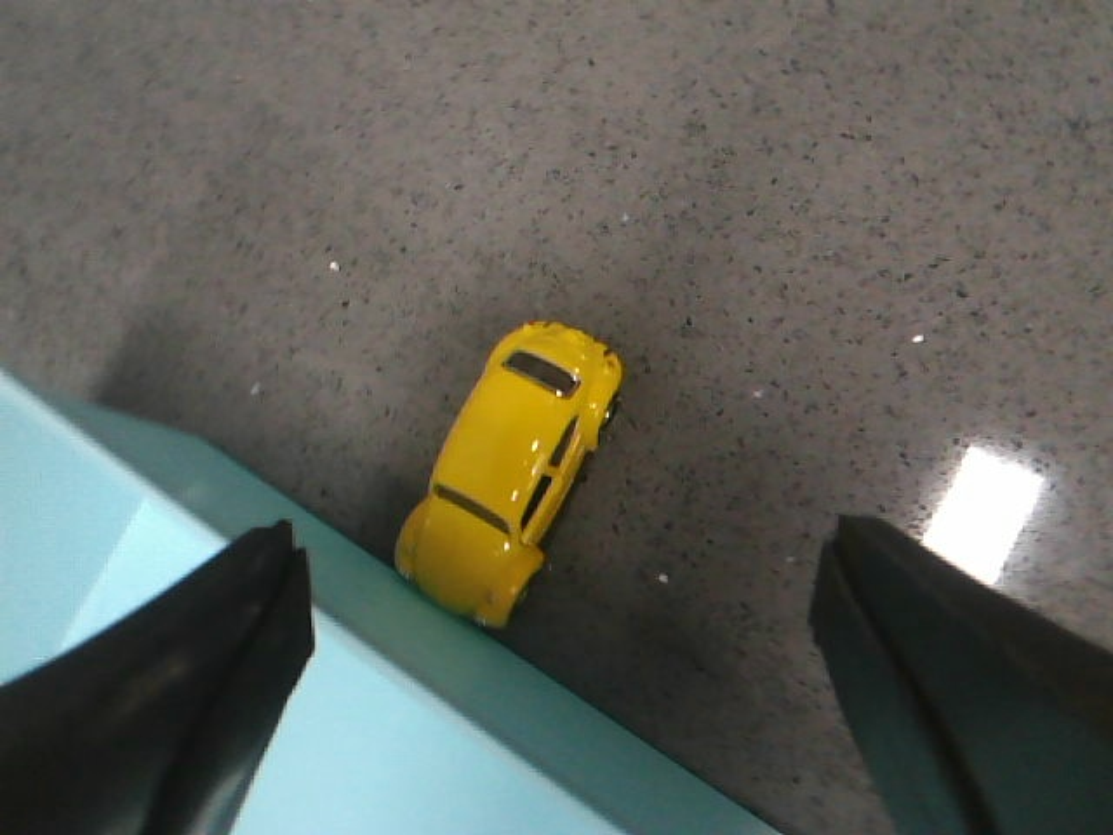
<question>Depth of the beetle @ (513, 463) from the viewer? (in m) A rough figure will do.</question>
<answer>0.27</answer>
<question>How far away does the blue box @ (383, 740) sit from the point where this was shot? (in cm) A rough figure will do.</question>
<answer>30</answer>
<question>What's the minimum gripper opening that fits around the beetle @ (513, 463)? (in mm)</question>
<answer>47</answer>
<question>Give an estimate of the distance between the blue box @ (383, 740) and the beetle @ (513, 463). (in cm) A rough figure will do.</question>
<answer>12</answer>
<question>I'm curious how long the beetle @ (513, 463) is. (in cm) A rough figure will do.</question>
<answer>11</answer>
